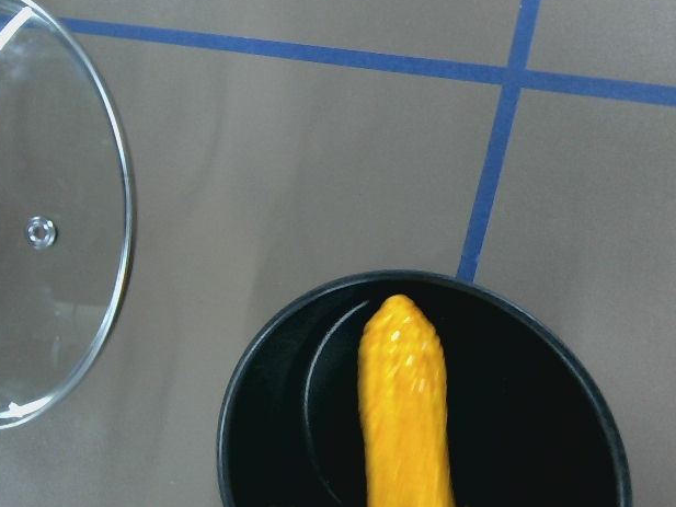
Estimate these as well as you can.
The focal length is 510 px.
the corn at pixel (407,408) depth estimate (mm):
225
distance camera to the spot at pixel (648,338) (mm):
262
the spot at pixel (397,94) depth from viewpoint (mm):
304
line length the corn at pixel (407,408) to the spot at pixel (472,403) (mm):
75
further back: the spot at pixel (518,279) or the spot at pixel (173,392):
spot at pixel (173,392)
the spot at pixel (298,429) depth from viewpoint (mm):
311
